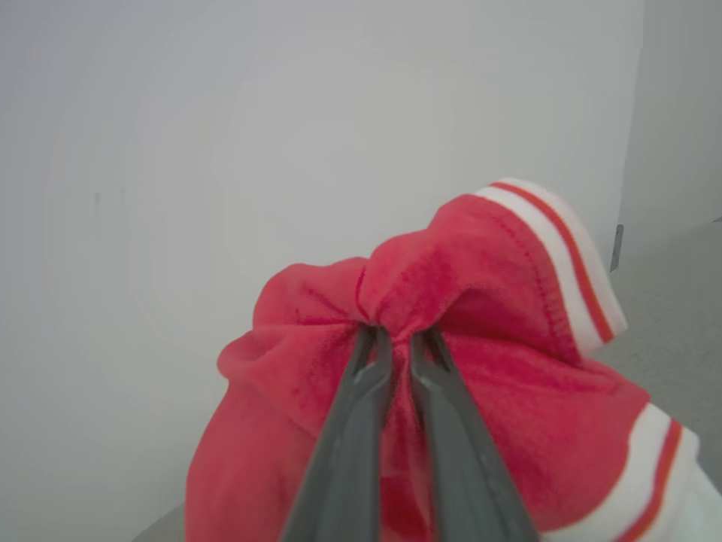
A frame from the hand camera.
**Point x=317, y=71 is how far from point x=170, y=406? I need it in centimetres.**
roughly 46.8 centimetres

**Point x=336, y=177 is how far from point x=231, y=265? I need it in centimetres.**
roughly 16.7 centimetres

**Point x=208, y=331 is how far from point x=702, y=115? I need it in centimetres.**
roughly 103.4 centimetres

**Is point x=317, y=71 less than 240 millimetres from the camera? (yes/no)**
no

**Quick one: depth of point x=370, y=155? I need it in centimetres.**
roughly 46.7 centimetres

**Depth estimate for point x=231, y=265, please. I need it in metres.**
roughly 0.466 metres

